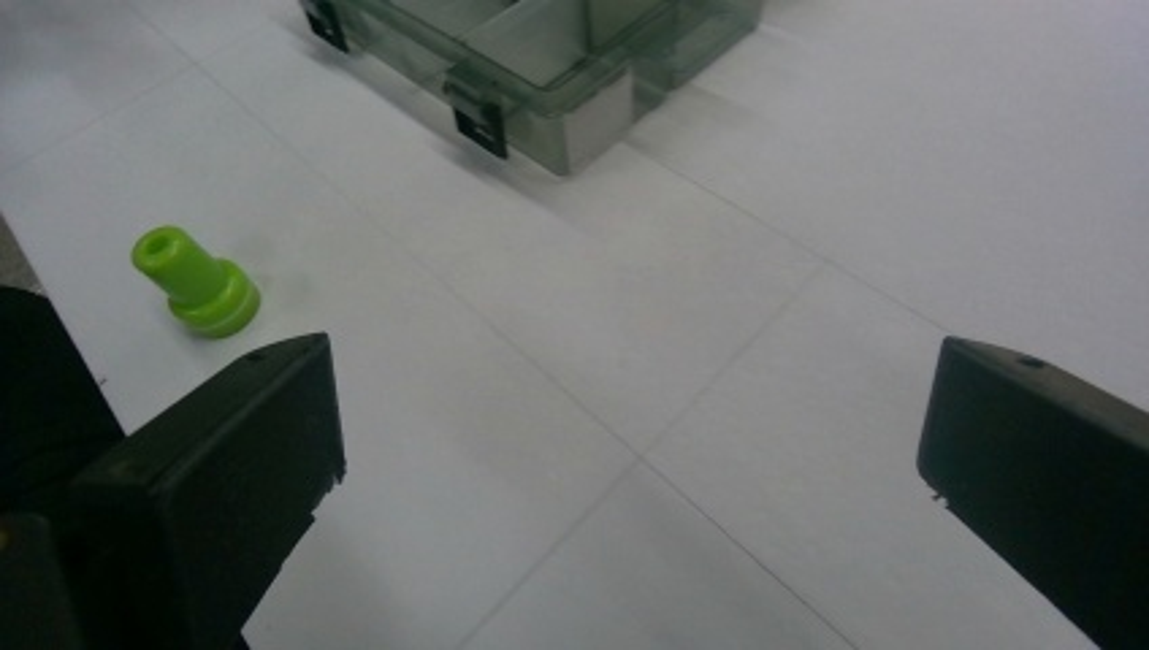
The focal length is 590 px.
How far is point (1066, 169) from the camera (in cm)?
20.5
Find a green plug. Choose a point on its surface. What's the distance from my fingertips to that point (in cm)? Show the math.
Where the fingertips would meet: at (620, 358), depth ≈ 11.2 cm
Green plug: at (212, 293), depth ≈ 19.7 cm
Forward = object depth − fingertip depth = 19.7 − 11.2 = 8.5 cm
Right of the fingertips ≈ -13.0 cm
Down from the fingertips ≈ -1.7 cm
Distance = √(forward² + right² + down²) = √(8.5² + (-13.0)² + (-1.7)²) = 15.6 cm
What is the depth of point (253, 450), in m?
0.07
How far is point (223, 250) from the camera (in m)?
0.23
